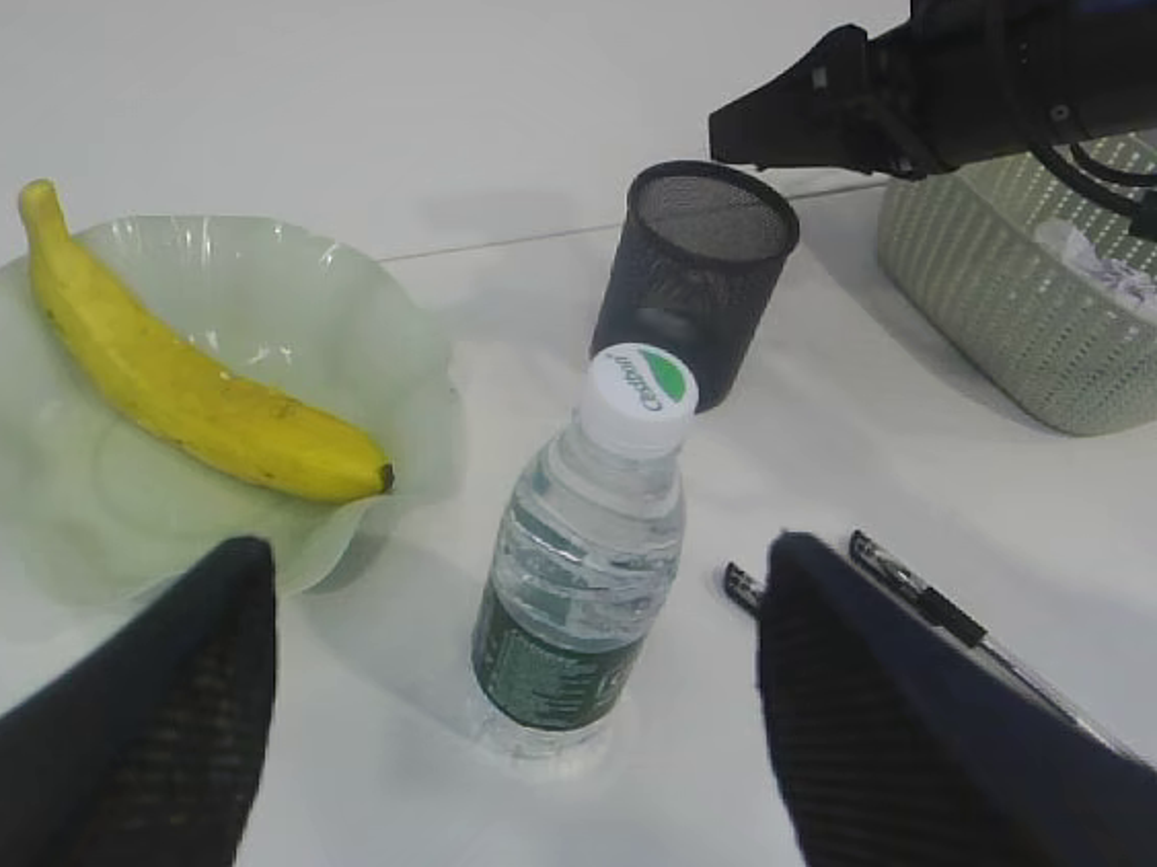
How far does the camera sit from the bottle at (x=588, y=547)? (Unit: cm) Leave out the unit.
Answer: 30.0
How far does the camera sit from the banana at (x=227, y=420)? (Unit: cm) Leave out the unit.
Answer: 42.9
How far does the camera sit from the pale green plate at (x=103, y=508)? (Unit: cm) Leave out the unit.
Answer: 42.8
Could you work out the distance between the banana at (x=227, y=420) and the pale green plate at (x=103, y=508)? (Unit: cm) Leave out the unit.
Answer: 6.3
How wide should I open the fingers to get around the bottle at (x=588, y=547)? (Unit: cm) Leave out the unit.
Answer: 5.6
